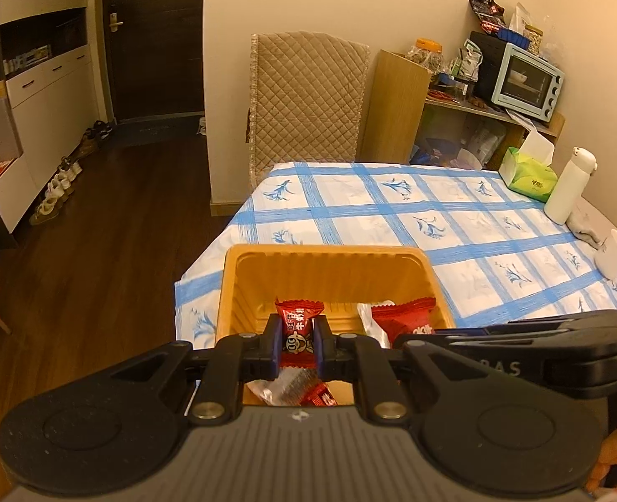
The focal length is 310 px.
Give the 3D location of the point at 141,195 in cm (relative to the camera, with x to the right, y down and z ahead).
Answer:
(-101.2, -33.5, 167.2)

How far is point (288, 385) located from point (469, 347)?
0.566 feet

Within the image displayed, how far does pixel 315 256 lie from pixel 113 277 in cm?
128.6

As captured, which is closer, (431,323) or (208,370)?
(208,370)

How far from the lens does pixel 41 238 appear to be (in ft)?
4.329

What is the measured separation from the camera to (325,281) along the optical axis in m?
0.335

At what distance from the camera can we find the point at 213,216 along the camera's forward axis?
1579mm

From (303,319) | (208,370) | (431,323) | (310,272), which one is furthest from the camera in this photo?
(310,272)

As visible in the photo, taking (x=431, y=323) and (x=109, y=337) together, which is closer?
(x=431, y=323)

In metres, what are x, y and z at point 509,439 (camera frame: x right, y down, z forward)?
(0.040, 0.037, 0.043)

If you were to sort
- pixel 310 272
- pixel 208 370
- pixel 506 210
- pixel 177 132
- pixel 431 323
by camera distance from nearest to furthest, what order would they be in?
pixel 208 370
pixel 431 323
pixel 310 272
pixel 506 210
pixel 177 132

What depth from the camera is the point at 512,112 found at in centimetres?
106.3

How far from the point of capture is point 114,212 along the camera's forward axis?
60.81 inches

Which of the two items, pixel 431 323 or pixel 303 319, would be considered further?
pixel 431 323

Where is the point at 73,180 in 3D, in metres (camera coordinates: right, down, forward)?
(-1.694, -0.505, 1.736)

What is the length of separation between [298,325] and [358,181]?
44.3 cm

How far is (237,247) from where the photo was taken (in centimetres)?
30.7

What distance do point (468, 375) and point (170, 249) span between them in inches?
58.87

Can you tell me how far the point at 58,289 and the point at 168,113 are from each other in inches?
80.34

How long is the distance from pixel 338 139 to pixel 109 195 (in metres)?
1.449

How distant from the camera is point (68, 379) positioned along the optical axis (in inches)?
33.50

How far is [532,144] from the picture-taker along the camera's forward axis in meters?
0.570

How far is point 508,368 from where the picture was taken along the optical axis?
10.0 centimetres
